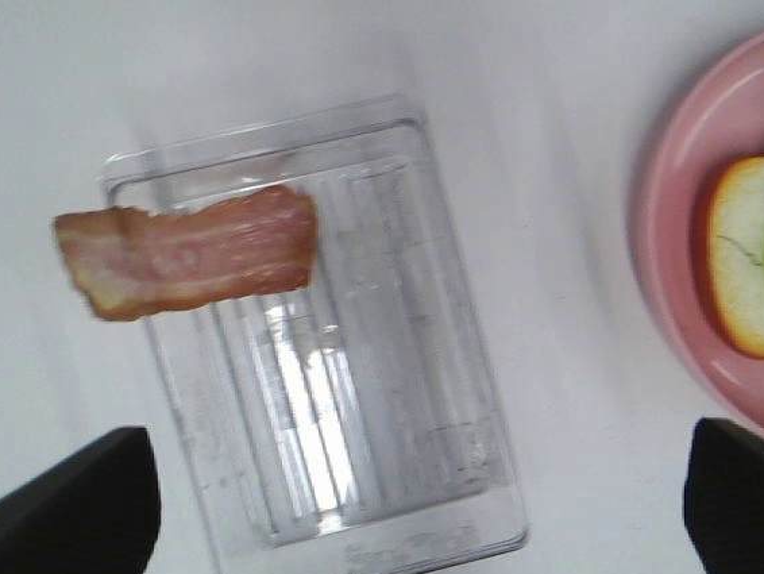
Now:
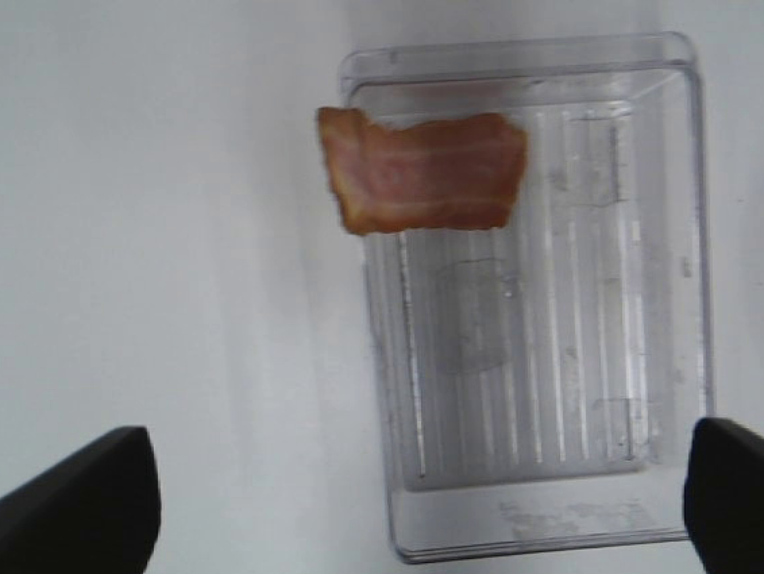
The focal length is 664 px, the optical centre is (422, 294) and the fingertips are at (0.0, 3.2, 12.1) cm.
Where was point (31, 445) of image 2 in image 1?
out of view
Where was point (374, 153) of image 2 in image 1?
[157, 241]
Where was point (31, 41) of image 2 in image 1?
out of view
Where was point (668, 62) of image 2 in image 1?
[398, 121]
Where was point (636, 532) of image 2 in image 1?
[460, 553]
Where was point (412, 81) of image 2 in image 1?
[177, 172]
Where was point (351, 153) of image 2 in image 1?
[108, 249]
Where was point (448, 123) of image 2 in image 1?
[239, 200]
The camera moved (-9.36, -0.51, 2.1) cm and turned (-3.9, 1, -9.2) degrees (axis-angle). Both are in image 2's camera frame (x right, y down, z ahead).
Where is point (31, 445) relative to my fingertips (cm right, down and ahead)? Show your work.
Same point in image 1: out of view, so can't triangulate
Depth by eye ≈ 29.6 cm
Right of the camera ≈ -17.2 cm
Down from the camera ≈ 6.6 cm
Offset = (right, down, depth) - fingertips = (-17.2, 6.6, 29.6) - (0.0, 3.2, 12.1) = (-17.2, 3.4, 17.5) cm
Is that point where the fingertips would close? no
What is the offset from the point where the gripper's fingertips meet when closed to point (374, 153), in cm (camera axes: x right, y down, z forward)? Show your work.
Same point in image 1: (157, 241)
Lens distortion: small
With the camera's turn undone = (157, 241) rotated by (3.9, -1, 9.2) degrees = (157, 151)
Parallax in x = 157 - 374 = -217 px
Pixels from centre = 157 - 422 = -265 px
Depth = (focal length × move right - pixels from centre × move ahead) / parallax = (664 × (-9.36) - (-265) × 2.1) / (-217) = (-6215.04 - (-556.5)) / (-217) = -5658.54 / (-217) = 26.1 cm
Right of the camera = (x - centre x) × depth / focal length = (374 - 422) × 26.1 / 664 = -1.9 cm
Down from the camera = (y - centre y) × depth / focal length = (153 - 294) × 26.1 / 664 = -5.5 cm
Offset = (right, down, depth) - fingertips = (-1.9, -5.5, 26.1) - (0.0, 3.2, 12.1) = (-1.9, -8.7, 14.0) cm
Is that point where the fingertips would close? no
